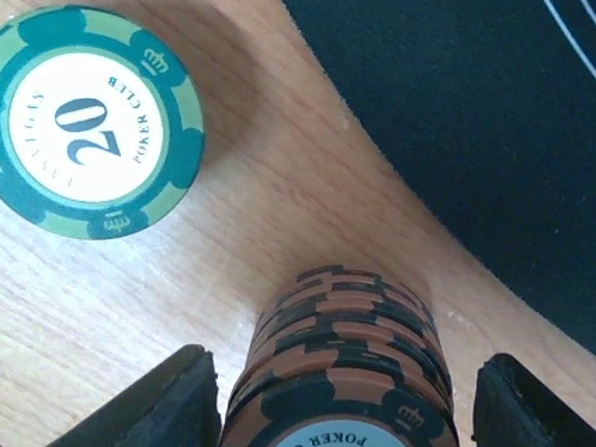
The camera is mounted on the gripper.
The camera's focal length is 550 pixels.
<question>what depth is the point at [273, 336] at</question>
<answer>4.0 inches from the camera.</answer>
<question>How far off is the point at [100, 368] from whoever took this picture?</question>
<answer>5.2 inches or so.</answer>
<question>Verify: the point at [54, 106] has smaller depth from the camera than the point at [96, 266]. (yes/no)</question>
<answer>yes</answer>
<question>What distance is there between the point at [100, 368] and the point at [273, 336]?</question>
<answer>2.1 inches</answer>
